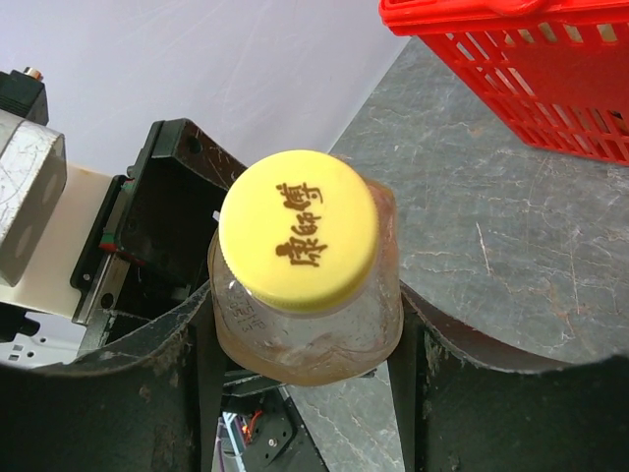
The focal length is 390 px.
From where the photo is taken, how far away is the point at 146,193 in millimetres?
159

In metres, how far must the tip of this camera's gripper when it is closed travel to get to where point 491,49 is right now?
0.253

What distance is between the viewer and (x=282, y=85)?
701mm

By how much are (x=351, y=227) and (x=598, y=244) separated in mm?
381

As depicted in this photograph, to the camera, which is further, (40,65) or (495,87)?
(40,65)

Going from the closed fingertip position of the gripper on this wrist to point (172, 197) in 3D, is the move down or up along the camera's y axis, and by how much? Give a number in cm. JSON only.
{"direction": "up", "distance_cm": 3.5}

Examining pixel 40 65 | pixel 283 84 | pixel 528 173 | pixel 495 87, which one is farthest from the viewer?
pixel 283 84

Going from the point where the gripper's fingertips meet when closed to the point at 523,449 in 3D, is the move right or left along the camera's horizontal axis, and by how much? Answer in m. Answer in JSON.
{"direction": "right", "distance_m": 0.032}

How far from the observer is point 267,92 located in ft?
2.280

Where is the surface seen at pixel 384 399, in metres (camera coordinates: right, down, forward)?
(0.081, 0.184, 0.434)

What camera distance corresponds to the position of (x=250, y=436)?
1.770 ft

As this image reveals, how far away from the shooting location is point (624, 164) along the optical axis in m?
0.349

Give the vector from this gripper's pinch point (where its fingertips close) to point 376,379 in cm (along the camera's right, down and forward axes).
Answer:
(7.8, 14.9, 30.3)

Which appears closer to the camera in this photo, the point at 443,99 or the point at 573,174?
the point at 573,174

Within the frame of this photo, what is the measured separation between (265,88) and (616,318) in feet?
1.982

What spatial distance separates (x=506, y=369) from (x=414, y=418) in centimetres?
4.5

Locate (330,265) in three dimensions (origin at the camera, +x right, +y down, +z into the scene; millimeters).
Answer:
(3, 5, 65)

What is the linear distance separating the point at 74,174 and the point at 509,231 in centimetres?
40.6

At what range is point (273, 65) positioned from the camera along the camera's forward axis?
2.223 ft

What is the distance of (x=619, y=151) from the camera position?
33.7 cm

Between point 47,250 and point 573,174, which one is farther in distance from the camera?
point 573,174

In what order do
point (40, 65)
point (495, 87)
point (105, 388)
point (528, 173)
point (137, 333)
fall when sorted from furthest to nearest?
point (40, 65)
point (528, 173)
point (495, 87)
point (137, 333)
point (105, 388)

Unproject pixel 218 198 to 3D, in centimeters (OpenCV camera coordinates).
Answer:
(-4.5, -1.9, 18.6)

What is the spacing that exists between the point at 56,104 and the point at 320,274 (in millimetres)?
667

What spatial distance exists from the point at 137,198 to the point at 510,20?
236 mm

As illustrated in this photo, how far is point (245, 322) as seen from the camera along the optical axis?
0.101 metres

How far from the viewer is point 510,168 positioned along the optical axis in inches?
17.45
